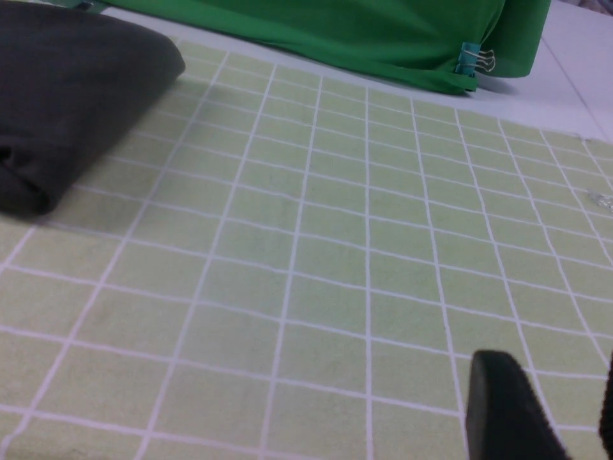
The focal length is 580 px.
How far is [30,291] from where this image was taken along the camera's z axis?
0.952 feet

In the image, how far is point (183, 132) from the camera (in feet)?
1.469

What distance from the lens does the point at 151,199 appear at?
1.207ft

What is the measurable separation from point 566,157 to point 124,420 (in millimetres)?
439

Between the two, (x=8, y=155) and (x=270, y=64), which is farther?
(x=270, y=64)

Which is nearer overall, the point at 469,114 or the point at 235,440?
the point at 235,440

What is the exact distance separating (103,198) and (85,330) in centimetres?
11.2

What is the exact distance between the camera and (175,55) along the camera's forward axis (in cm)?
49.7

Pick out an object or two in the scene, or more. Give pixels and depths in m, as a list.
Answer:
- binder clip (472,61): 0.627 m
- shirt (29,96): 0.390 m

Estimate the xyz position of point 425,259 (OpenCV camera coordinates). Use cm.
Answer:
(7.5, 1.8, 35.8)

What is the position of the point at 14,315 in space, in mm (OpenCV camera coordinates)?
(-132, 39, 276)

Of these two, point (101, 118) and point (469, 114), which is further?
point (469, 114)

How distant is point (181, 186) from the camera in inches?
15.10

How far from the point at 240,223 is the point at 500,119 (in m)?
0.336

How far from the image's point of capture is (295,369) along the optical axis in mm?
272

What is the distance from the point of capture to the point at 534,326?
0.320 meters

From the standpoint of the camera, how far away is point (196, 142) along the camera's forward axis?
0.438 metres

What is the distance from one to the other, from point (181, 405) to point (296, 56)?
463 mm
